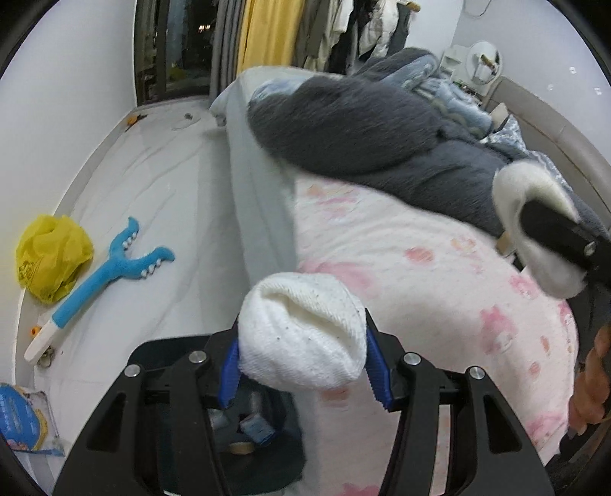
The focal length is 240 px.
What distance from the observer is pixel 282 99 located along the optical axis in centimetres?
22.4

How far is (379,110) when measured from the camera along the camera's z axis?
0.192m

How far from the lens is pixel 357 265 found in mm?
188

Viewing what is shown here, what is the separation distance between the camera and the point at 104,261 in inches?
23.19

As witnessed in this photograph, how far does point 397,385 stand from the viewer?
66mm

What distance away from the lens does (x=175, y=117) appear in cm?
135.4

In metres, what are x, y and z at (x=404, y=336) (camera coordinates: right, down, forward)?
(0.072, 0.059, 0.149)

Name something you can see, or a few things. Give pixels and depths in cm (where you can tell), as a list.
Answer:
- bed (420, 286): 17.5 cm
- dark bin (229, 420): 40.6 cm
- blue toy (111, 279): 54.0 cm
- crumpled yellow bag (52, 260)

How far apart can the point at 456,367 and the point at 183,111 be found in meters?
2.023

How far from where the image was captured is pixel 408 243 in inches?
7.93

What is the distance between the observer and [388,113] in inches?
7.63

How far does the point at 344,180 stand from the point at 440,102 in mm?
448

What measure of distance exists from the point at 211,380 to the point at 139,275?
690mm

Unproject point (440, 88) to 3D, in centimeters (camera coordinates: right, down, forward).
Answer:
(34.1, -41.2, 40.6)

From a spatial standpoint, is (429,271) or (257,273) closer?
(429,271)

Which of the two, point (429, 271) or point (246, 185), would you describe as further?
point (246, 185)

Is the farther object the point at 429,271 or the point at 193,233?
the point at 193,233

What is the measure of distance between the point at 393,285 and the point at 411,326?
37 millimetres
